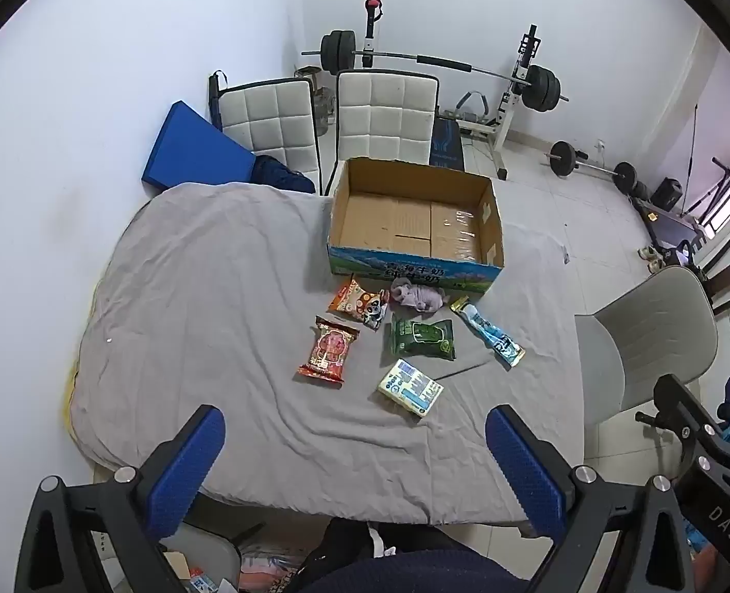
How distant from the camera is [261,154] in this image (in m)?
1.118

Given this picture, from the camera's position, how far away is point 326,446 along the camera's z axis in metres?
0.468

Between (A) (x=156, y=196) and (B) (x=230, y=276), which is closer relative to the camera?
(B) (x=230, y=276)

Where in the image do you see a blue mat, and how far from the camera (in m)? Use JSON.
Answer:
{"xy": [196, 149], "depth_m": 0.817}

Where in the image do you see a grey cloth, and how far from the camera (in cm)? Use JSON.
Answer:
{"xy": [208, 299], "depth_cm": 58.3}

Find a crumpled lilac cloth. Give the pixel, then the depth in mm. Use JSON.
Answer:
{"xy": [417, 296], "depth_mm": 576}

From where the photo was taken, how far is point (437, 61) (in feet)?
4.735

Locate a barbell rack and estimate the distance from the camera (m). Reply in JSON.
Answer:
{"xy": [518, 82], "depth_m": 1.451}

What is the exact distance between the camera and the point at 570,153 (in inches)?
69.42

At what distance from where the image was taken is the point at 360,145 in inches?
47.07

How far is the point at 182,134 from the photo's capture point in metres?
0.751

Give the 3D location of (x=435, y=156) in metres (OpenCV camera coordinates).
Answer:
(0.405, -0.804, 1.659)

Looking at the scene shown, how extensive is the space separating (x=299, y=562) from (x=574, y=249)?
2056 millimetres

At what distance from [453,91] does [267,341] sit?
6.992 ft

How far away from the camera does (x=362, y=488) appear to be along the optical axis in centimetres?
43.6

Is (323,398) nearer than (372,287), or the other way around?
(323,398)

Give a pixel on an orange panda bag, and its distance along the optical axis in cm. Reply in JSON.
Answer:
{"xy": [359, 304], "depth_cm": 56.8}

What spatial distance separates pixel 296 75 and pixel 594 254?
2.222 m

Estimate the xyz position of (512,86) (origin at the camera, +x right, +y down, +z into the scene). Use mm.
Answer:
(939, -1338, 1506)

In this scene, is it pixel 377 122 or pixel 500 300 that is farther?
pixel 377 122

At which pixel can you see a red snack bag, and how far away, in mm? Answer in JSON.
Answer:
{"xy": [328, 353], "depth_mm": 530}

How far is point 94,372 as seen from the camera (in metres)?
0.478

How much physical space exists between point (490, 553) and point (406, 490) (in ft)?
2.957
